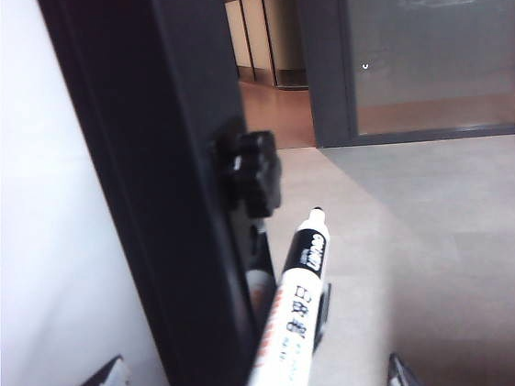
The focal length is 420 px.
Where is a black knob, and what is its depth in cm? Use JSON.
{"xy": [255, 162], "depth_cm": 10.6}
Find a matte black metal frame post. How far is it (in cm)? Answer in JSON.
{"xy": [333, 80], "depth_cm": 270.9}
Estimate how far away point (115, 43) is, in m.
0.090
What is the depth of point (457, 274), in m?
1.509
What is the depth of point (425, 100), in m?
2.687
